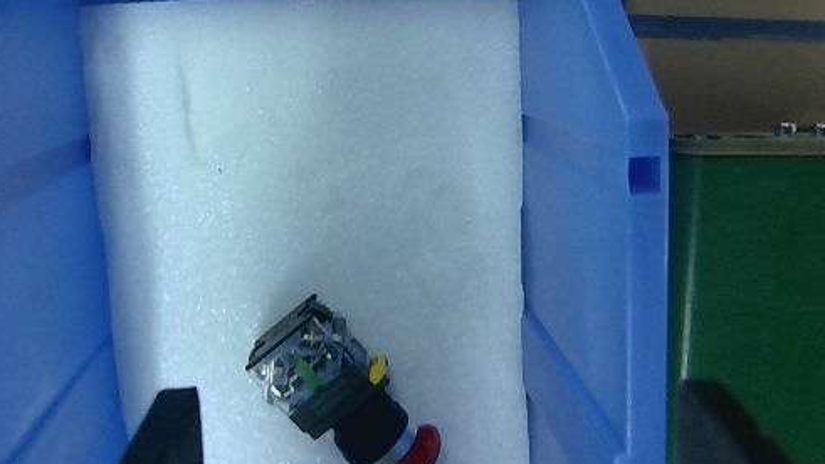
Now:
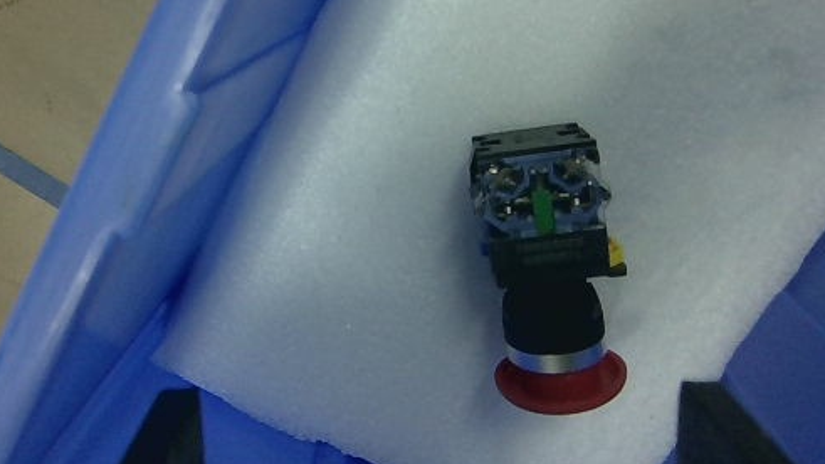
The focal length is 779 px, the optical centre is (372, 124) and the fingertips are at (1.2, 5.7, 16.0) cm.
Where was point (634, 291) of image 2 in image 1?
[428, 374]
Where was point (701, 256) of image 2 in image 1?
[455, 325]
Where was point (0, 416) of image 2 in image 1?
out of view
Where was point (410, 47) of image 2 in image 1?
[179, 310]
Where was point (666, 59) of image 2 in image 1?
[344, 219]
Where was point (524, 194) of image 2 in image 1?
[291, 373]
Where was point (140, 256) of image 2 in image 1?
out of view
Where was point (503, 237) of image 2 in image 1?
[296, 408]
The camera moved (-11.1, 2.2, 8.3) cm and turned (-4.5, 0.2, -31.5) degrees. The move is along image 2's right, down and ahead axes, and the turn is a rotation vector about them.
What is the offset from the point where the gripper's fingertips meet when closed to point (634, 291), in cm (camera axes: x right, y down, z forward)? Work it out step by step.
Same point in image 1: (428, 374)
Lens distortion: small
Corrected for the turn = (428, 374) rotated by (4.5, -0.2, 31.5) degrees = (305, 303)
Parallax in x = 305 - 634 = -329 px
Pixels from centre = 305 - 372 = -67 px
Depth = (focal length * move right - pixels from centre * move ahead) / parallax = (779 * (-11.1) - (-67) * 8.3) / (-329) = (-8646.9 - (-556.1)) / (-329) = -8090.8 / (-329) = 24.6 cm
Right of the camera = (x - centre x) * depth / focal length = (634 - 372) * 24.6 / 779 = 8.3 cm
Down from the camera = (y - centre y) * depth / focal length = (291 - 124) * 24.6 / 779 = 5.3 cm
From the fingertips = (right, down, depth) - fingertips = (8.3, 5.3, 24.6) - (1.2, 5.7, 16.0) = (7.1, -0.4, 8.6) cm
Would closing now pinch that exact spot? no
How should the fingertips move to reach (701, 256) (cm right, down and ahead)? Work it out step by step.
Same point in image 1: (455, 325)
Lens distortion: small
Corrected for the turn = (455, 325) rotated by (4.5, -0.2, 31.5) degrees = (352, 276)
Parallax in x = 352 - 701 = -349 px
Pixels from centre = 352 - 372 = -20 px
Depth = (focal length * move right - pixels from centre * move ahead) / parallax = (779 * (-11.1) - (-20) * 8.3) / (-349) = (-8646.9 - (-166)) / (-349) = -8480.9 / (-349) = 24.3 cm
Right of the camera = (x - centre x) * depth / focal length = (701 - 372) * 24.3 / 779 = 10.3 cm
Down from the camera = (y - centre y) * depth / focal length = (256 - 124) * 24.3 / 779 = 4.1 cm
From the fingertips = (right, down, depth) - fingertips = (10.3, 4.1, 24.3) - (1.2, 5.7, 16.0) = (9.1, -1.6, 8.3) cm
Would closing now pinch that exact spot? no
